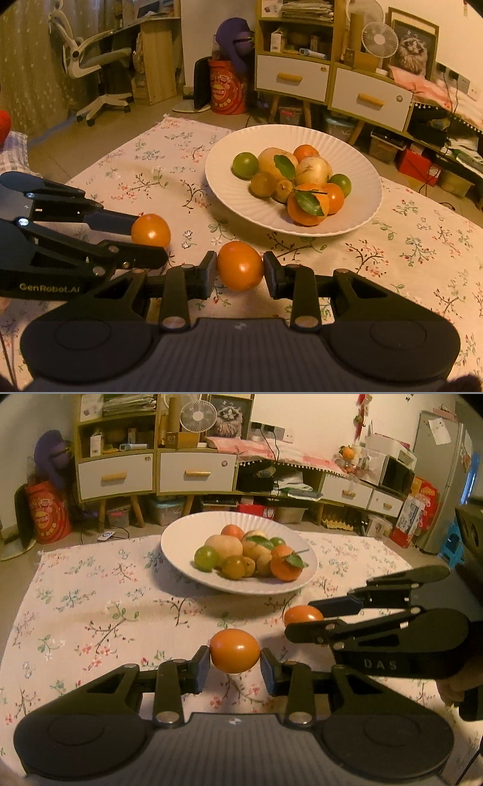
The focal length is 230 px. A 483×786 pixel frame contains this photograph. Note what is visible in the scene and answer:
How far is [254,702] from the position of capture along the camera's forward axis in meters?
0.176

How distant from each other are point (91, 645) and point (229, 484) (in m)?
1.048

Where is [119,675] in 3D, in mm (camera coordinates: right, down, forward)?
(-50, 33, 85)

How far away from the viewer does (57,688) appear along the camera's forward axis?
5.62 inches

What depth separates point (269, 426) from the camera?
104.4cm

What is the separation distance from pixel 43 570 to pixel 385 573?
0.616 m

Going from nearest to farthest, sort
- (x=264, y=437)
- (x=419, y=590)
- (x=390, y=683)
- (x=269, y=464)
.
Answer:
1. (x=419, y=590)
2. (x=390, y=683)
3. (x=269, y=464)
4. (x=264, y=437)

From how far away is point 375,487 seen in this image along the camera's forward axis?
49.14 inches

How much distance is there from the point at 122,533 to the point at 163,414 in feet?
2.107

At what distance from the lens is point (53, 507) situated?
0.792 m

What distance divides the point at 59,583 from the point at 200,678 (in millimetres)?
262

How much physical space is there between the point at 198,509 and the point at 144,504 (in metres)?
0.295

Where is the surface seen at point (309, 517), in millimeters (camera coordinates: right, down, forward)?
(510, -566, 1397)

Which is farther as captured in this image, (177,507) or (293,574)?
(177,507)

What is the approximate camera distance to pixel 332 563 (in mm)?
354

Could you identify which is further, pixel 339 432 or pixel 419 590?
pixel 339 432

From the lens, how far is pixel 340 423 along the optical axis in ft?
3.579

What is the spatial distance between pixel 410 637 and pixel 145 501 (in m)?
1.219

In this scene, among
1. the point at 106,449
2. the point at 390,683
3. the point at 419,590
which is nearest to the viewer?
the point at 419,590

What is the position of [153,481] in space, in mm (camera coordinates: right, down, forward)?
(-373, -553, 893)

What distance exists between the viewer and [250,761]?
4.4 centimetres

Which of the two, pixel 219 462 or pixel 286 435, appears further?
pixel 286 435

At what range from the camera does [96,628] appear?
199 mm
